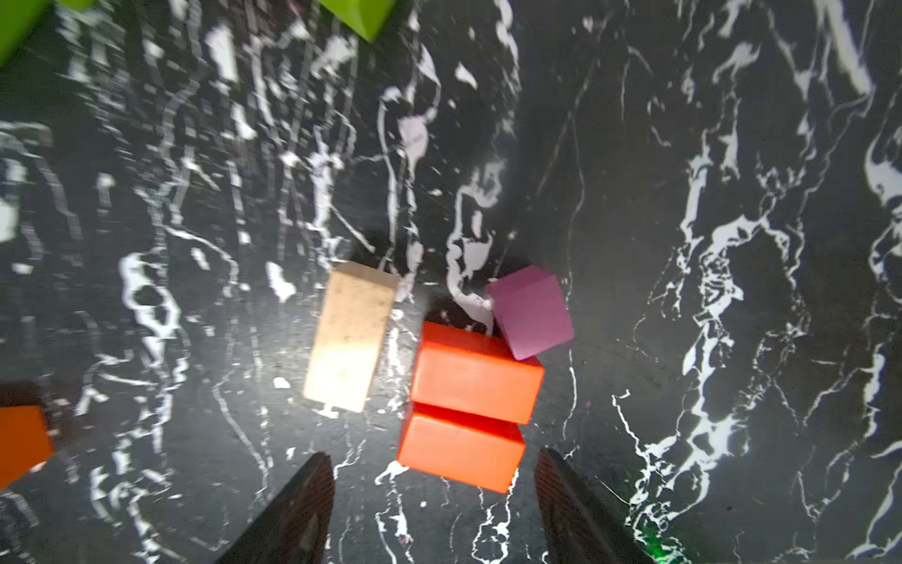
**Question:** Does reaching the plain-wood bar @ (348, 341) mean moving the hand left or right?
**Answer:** Left

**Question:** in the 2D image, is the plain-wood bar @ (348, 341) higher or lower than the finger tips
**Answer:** Higher

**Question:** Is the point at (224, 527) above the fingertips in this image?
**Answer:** No

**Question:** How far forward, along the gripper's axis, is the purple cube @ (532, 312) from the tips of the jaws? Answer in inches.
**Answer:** Around 2.2 in

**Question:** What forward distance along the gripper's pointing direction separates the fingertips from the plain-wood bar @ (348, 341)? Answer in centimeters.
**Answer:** Around 5.3 cm

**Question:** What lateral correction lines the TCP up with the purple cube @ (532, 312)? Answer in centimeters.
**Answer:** 3.5 cm to the right

